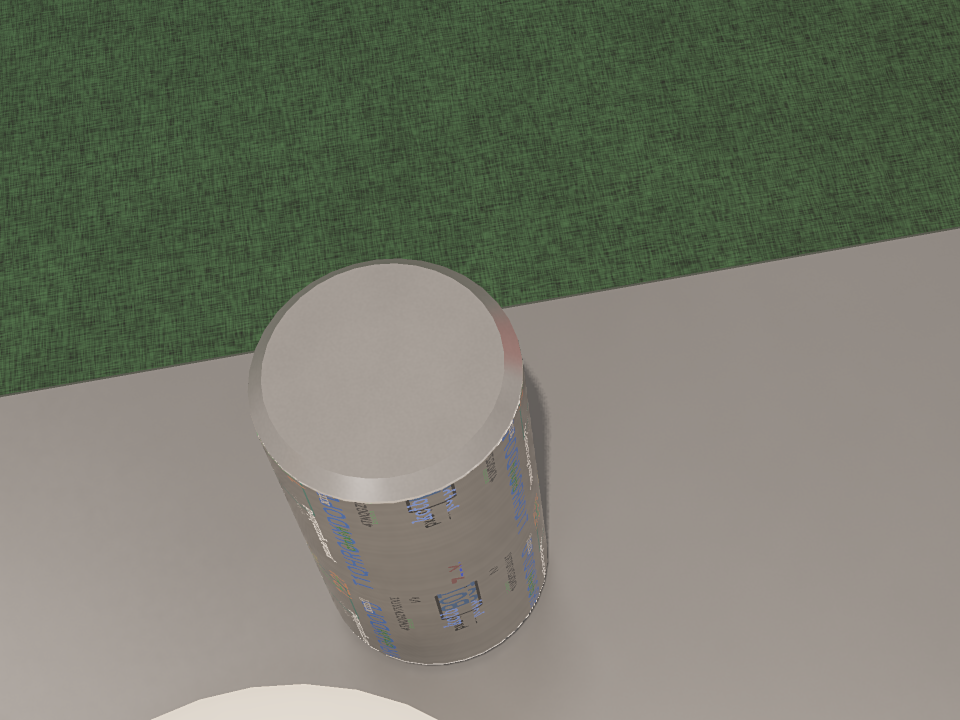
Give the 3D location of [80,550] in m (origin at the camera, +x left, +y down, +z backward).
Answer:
(0.123, 0.059, -0.509)

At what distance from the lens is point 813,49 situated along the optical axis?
140.9 cm

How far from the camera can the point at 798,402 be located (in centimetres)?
51.2

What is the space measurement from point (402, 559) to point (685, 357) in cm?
15.2

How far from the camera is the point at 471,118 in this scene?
4.609 ft

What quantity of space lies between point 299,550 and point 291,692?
0.051 metres

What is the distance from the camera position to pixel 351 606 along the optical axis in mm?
454

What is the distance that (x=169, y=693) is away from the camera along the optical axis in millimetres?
484

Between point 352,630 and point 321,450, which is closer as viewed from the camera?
point 321,450

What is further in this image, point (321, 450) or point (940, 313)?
point (940, 313)

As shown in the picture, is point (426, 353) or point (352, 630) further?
point (352, 630)

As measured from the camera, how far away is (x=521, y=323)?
1.754 ft

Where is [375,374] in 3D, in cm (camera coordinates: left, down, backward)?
(2.5, 0.3, -39.0)

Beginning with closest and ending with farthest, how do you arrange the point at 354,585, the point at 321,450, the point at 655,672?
1. the point at 321,450
2. the point at 354,585
3. the point at 655,672

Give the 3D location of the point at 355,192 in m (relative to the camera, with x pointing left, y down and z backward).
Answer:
(0.104, -0.140, -1.378)

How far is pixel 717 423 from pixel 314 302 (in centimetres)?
16.2

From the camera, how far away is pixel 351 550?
0.408 metres

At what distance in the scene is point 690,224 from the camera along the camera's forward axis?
1.333m

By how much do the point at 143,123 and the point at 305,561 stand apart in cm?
99.8

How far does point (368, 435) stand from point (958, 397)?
214 mm

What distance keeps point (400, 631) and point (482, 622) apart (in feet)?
0.075

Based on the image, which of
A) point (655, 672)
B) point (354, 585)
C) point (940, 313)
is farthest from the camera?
point (940, 313)

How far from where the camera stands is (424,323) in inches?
15.56
